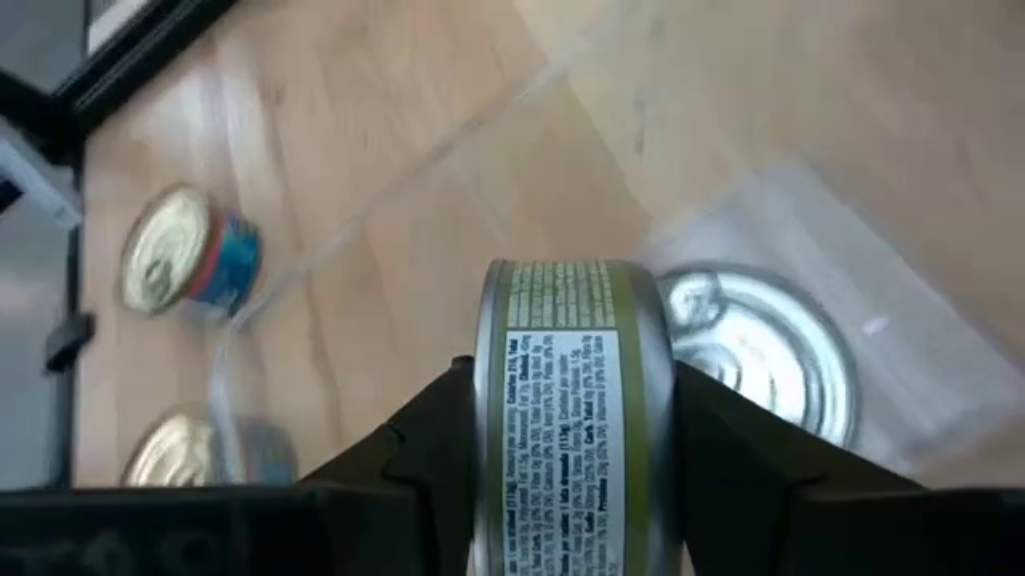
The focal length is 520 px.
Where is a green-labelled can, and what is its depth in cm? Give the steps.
Location: (564, 420)
Opposite edges: (479, 418), (668, 418)
Size in pixels = 668 − 479 = 189 px
Actual size ≈ 3.0 cm
Depth = focal length × actual size ÷ size in pixels = 520 × 3.0 ÷ 189 = 8.3 cm
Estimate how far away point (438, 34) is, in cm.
32.6
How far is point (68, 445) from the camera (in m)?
0.371
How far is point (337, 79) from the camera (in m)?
0.359
